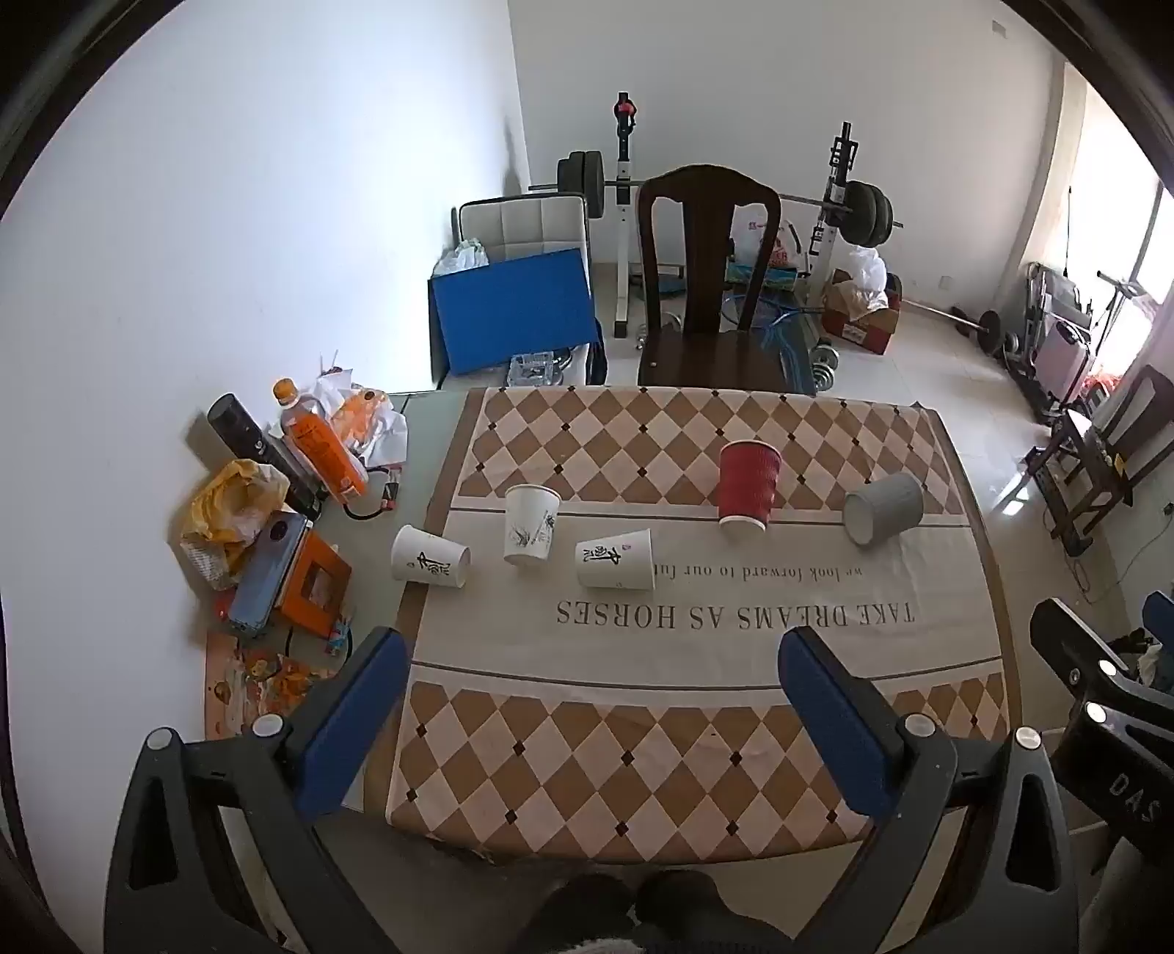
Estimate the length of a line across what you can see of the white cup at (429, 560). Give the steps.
Actual size ≈ 6.0 cm
Edge pixels: (424, 582), (435, 535)
Size in the image = √((435 − 424)² + (582 − 535)²) = 48 px
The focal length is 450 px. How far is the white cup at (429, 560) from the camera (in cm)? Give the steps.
Depth = focal length × actual size / size in the image = 450 × 6.0 / 48 = 56.2 cm
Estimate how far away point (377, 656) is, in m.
0.093
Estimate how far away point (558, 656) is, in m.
0.505
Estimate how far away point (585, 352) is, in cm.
127.1
